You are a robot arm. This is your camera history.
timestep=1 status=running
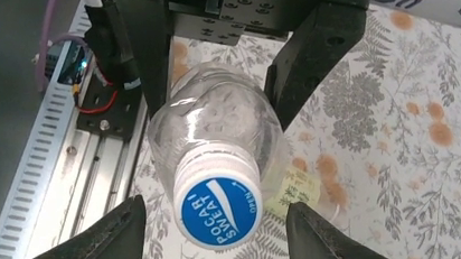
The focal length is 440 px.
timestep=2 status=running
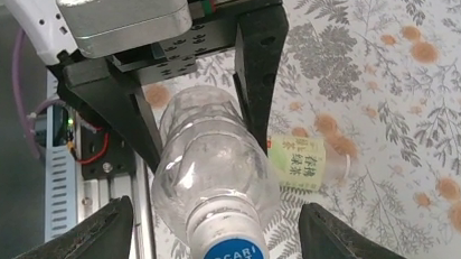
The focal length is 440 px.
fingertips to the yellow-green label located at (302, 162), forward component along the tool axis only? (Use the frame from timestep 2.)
24.6 centimeters from the fingertips.

